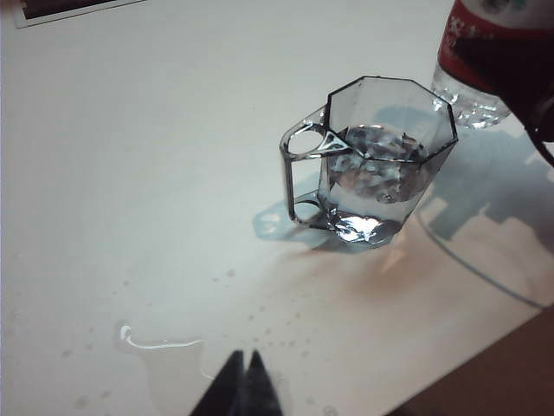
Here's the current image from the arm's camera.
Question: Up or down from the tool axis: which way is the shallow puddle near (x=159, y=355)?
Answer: down

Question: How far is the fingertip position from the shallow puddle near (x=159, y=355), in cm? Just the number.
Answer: 18.2

